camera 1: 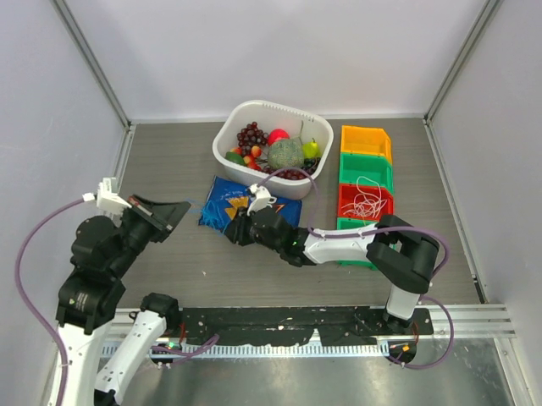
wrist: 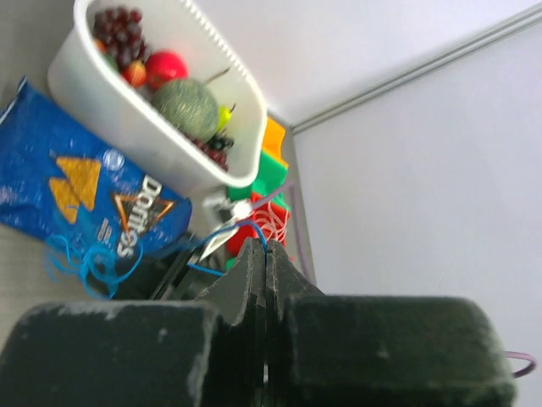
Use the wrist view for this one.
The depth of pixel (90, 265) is 435 mm.
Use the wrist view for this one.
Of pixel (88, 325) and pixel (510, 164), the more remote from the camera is pixel (510, 164).
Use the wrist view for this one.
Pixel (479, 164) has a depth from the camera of 821 mm.
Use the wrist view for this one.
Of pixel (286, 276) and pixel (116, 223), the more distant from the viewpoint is pixel (116, 223).
